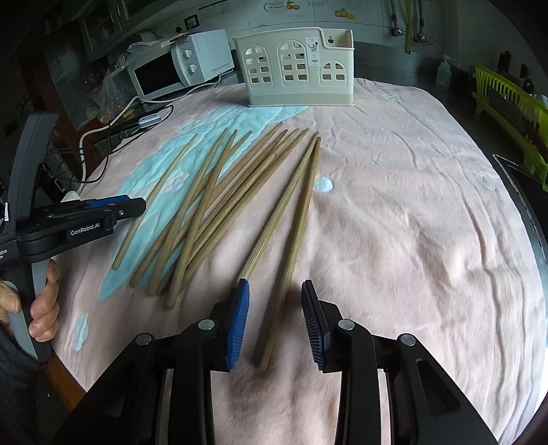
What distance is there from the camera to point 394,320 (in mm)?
109

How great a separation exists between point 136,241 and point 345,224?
203mm

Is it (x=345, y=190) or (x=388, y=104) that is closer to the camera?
(x=345, y=190)

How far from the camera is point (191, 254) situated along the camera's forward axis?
16.2 centimetres

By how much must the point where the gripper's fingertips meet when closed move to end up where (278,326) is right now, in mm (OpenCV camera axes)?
(2, 21, -8)

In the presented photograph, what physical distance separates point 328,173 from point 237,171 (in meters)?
0.096

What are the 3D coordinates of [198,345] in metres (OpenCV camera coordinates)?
(-0.028, 0.041, 0.066)

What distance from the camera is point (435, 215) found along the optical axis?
147 millimetres

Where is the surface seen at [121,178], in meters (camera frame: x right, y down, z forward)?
(-0.255, -0.092, 0.278)

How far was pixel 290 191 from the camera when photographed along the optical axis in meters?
0.185

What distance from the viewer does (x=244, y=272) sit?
145 mm

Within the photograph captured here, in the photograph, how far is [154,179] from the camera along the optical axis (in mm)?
250

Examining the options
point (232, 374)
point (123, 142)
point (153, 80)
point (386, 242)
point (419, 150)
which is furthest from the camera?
point (153, 80)

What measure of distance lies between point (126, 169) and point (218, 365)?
0.365 meters

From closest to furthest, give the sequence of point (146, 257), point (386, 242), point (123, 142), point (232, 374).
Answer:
point (232, 374)
point (386, 242)
point (146, 257)
point (123, 142)

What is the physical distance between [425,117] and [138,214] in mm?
458

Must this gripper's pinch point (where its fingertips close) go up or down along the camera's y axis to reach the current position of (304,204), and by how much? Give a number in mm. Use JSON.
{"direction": "up", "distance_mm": 60}

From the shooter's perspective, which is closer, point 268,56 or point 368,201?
point 368,201

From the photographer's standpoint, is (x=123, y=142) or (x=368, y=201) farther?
(x=123, y=142)

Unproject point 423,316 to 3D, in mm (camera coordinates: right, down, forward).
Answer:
(99, 55, 105)

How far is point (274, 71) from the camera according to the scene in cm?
27.3

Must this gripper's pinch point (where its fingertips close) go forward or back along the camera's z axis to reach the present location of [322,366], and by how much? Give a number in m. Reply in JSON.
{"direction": "back", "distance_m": 0.060}

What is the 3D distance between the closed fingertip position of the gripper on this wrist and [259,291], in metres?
0.014

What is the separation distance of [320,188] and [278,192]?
3.8cm

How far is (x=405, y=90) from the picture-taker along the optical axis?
357 millimetres

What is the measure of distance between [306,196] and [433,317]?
0.461 ft

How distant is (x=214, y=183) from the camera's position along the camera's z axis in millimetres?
207
